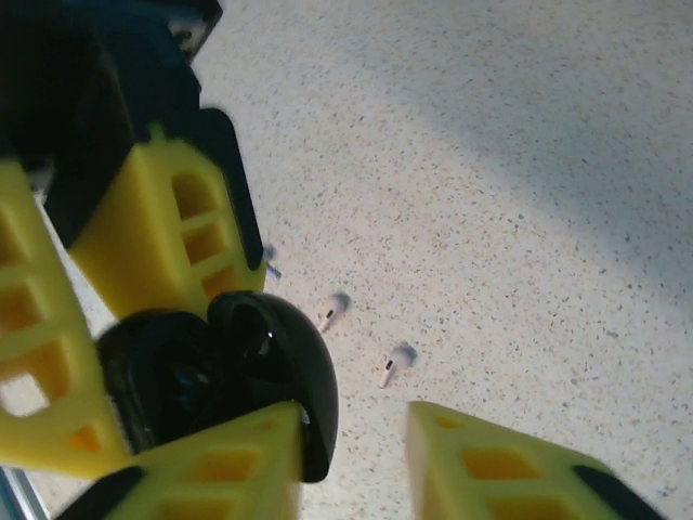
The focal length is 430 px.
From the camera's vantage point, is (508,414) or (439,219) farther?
(439,219)

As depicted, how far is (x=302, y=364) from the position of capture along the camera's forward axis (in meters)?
0.084

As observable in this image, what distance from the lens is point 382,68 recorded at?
1.342ft

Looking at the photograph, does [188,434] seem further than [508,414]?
No

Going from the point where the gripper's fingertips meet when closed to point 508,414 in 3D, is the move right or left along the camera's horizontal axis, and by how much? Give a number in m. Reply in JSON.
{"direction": "right", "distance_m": 0.113}

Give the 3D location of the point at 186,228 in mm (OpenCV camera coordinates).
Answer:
(-34, -8, 90)

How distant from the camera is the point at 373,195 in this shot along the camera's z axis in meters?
0.372

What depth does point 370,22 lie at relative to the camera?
1.407 feet

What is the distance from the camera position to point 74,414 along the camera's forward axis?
7.2cm

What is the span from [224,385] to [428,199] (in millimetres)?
300

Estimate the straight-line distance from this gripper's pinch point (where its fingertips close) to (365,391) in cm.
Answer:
24.2

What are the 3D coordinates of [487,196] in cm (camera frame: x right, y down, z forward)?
(11.6, -5.6, 35.0)

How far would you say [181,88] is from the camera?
0.091 m

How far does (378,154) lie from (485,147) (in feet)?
0.305

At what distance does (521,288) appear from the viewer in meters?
0.324

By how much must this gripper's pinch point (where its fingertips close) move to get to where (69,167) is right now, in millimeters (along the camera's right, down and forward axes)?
(-66, -57, 5)

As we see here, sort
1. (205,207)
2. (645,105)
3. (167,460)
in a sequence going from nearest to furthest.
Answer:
1. (167,460)
2. (205,207)
3. (645,105)

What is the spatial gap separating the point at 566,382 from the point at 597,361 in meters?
0.027

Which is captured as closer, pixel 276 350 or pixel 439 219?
pixel 276 350

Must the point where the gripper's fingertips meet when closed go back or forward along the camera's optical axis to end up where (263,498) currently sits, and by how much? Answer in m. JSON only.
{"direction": "back", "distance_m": 0.035}

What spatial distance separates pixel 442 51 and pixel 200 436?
16.42 inches

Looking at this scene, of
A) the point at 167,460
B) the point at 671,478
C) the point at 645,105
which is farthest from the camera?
the point at 645,105

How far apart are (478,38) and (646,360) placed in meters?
0.310

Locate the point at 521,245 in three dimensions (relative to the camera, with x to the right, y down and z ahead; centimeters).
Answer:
(13.6, -1.5, 33.3)

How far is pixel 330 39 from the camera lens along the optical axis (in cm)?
43.3

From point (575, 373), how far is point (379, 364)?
0.461 feet

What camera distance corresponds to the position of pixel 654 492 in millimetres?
270
